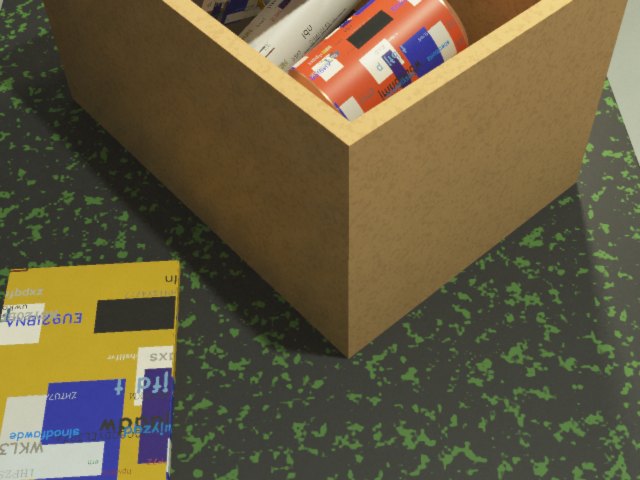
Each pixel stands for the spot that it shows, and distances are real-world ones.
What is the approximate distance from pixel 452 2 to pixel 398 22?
171mm

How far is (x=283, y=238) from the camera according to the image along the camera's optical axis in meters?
0.655

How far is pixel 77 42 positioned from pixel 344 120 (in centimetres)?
34.0

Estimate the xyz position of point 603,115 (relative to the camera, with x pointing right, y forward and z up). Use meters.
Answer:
(0.254, 0.837, 0.112)

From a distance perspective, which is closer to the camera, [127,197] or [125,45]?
[125,45]

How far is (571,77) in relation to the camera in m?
0.656

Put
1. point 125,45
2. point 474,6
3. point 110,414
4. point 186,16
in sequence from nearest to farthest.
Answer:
point 186,16, point 110,414, point 125,45, point 474,6

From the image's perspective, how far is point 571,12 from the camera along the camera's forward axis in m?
0.597

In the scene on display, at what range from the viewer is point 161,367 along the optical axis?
0.671 metres

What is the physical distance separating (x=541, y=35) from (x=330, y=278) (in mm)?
208

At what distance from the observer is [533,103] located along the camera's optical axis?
0.639m

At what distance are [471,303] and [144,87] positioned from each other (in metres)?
0.297

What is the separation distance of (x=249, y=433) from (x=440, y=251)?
0.189 metres

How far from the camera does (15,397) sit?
65.8cm

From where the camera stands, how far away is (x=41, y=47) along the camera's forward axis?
914 millimetres

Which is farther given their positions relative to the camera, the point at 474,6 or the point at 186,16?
the point at 474,6

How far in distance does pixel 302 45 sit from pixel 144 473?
1.138 ft

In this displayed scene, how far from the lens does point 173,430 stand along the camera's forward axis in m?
0.649

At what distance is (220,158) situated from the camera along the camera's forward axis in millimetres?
665

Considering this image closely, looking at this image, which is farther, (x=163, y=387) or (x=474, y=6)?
(x=474, y=6)

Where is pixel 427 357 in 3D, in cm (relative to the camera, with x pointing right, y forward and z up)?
(7.8, 68.2, -8.6)

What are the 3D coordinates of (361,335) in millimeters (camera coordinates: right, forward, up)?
(30, 673, -69)

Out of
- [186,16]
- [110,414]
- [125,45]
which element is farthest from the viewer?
[125,45]
